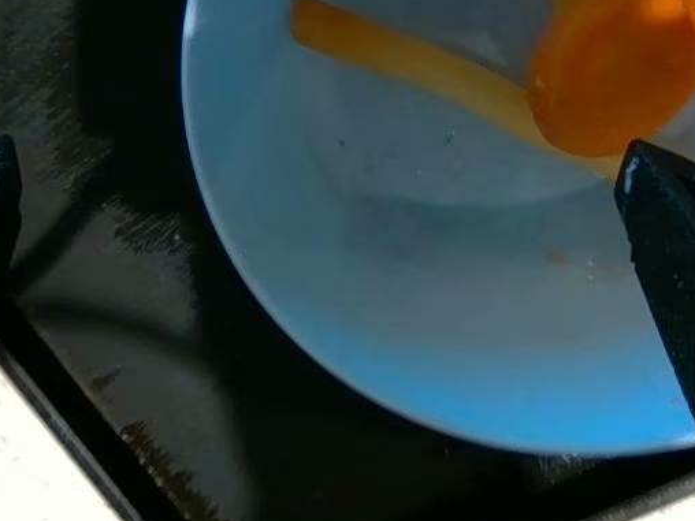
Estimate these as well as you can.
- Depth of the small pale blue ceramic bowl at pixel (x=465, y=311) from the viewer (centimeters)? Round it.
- Roughly 18 cm.
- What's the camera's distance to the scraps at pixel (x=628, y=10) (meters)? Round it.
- The depth is 0.14 m.
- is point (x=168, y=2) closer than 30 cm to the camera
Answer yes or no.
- yes
